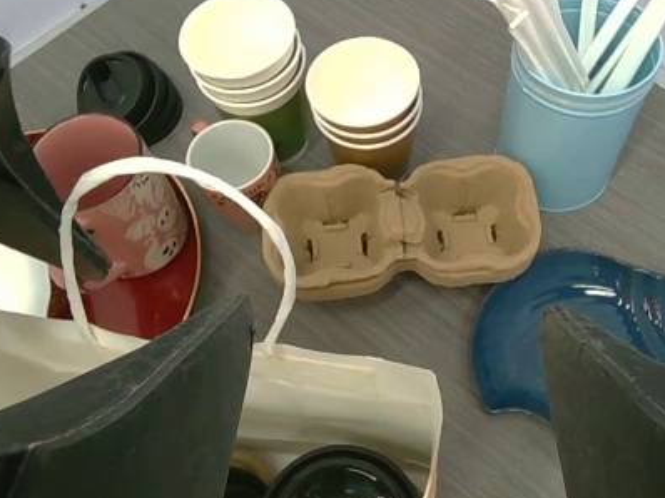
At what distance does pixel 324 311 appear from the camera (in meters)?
0.55

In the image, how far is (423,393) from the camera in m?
0.26

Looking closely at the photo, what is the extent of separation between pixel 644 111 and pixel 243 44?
37.8 centimetres

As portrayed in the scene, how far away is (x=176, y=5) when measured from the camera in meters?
0.73

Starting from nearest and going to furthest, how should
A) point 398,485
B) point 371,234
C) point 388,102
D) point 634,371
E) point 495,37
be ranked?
point 634,371, point 398,485, point 388,102, point 371,234, point 495,37

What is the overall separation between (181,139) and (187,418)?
0.56 metres

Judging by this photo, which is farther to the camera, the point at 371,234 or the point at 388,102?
the point at 371,234

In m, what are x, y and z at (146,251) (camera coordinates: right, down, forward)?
(-0.147, 0.002, 0.540)

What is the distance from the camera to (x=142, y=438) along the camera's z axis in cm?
9.3

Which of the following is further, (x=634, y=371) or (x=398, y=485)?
(x=398, y=485)

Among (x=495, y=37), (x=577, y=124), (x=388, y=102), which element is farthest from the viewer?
(x=495, y=37)

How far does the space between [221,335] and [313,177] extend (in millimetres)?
406

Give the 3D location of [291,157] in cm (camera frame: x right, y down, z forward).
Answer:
(-3.6, -8.3, 60.1)

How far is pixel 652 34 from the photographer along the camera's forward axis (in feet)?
1.45

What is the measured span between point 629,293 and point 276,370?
13.10 inches

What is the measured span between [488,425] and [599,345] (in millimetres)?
402

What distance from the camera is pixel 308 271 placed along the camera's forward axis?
1.757ft

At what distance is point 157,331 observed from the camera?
1.787ft

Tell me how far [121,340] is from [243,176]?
11.23 inches

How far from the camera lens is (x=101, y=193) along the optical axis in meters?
0.48

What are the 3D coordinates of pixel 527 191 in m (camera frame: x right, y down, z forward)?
(0.153, -0.045, 0.501)

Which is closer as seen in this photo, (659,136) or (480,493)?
(480,493)

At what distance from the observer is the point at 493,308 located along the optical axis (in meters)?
0.50
